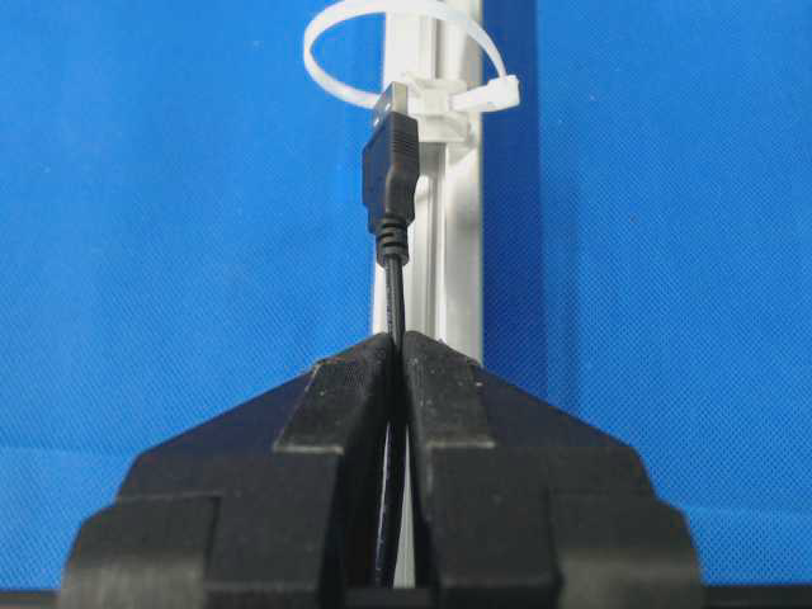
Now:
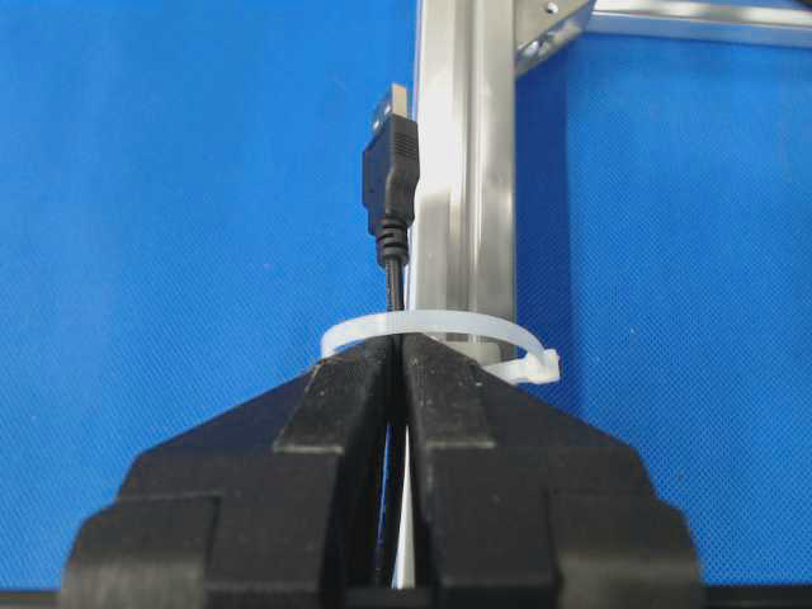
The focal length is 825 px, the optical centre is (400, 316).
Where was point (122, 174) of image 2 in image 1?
out of view
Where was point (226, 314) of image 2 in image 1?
[220, 82]
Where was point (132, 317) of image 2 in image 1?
[134, 85]
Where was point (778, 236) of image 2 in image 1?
[728, 17]
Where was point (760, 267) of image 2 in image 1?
[711, 43]
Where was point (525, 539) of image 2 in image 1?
on the gripper
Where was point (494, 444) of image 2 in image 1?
on the gripper
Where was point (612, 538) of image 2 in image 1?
on the gripper
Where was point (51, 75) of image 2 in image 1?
out of view
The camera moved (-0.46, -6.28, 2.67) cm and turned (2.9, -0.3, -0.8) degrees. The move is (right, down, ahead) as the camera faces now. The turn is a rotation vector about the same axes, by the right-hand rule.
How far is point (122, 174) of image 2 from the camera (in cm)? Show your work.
Same point in image 1: out of view, so can't triangulate
Depth by eye ≈ 26.2 cm
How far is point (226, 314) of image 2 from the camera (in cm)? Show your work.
Same point in image 1: (220, 82)
Lens distortion: small
Without the rotation = (220, 82) rotated by (-2.9, 0.3, 0.8) degrees = (230, 124)
Disparity in y = 124 - 314 = -190 px
Pixels from centre = 124 - 316 = -192 px
Depth = (focal length · move down - pixels from centre · move ahead) / disparity = (825 · (-6.28) - (-192) · 2.67) / (-190) = (-5181 - (-512.64)) / (-190) = -4668.36 / (-190) = 24.6 cm
